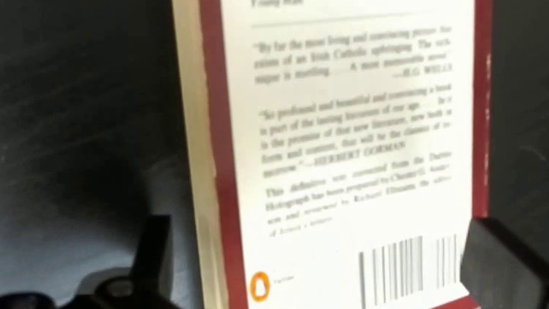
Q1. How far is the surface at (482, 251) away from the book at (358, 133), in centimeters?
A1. 5.7 cm

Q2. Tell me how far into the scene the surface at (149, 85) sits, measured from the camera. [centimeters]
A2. 15.7 cm

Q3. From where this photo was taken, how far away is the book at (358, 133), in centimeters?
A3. 19.1 cm

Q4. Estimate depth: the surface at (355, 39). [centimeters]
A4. 18.5 cm

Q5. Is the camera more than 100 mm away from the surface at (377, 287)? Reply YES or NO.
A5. YES

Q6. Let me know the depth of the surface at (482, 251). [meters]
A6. 0.154 m

